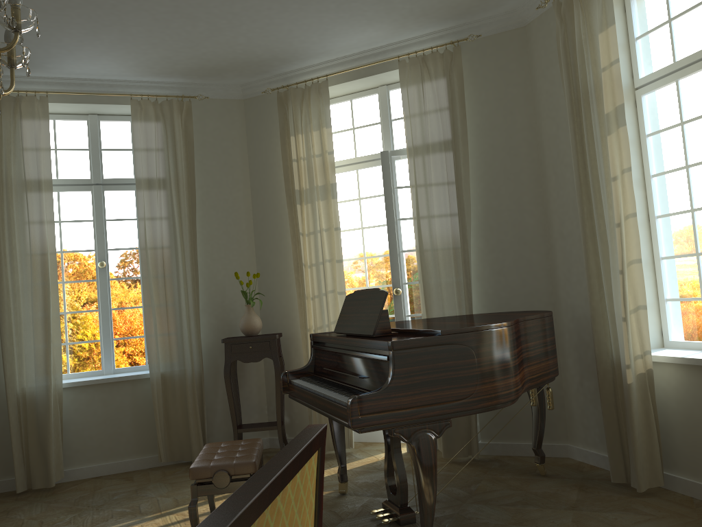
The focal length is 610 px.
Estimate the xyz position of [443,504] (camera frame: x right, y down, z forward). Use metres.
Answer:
(0.61, 1.57, 3.97)

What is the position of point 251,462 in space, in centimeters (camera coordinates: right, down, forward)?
(-54, 107, 329)

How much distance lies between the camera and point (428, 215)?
16.8 ft

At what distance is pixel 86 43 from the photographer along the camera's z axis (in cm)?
488

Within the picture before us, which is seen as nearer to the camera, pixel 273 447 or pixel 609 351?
pixel 609 351

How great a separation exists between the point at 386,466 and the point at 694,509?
5.90 feet

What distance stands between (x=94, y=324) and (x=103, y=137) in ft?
6.02

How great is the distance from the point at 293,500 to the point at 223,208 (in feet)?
16.5

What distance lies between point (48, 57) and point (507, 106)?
3.85 metres

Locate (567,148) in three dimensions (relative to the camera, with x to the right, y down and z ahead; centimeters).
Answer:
(164, -87, 460)

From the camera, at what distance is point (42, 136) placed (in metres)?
5.36

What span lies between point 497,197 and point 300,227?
1.81 metres

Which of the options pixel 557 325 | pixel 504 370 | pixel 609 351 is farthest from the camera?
pixel 557 325

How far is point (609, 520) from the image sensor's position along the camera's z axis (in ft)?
11.4

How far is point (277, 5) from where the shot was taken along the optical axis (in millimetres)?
4518

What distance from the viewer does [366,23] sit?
4.95m

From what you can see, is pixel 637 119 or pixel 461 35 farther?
pixel 461 35

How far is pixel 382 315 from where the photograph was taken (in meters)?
3.48

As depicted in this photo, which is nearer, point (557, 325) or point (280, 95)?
point (557, 325)

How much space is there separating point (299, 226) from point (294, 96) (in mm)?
1223

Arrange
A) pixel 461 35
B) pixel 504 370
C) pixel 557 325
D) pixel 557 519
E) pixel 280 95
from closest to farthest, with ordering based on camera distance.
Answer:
pixel 504 370 < pixel 557 519 < pixel 557 325 < pixel 461 35 < pixel 280 95

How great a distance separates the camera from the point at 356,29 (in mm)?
5034

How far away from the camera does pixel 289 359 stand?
5894mm
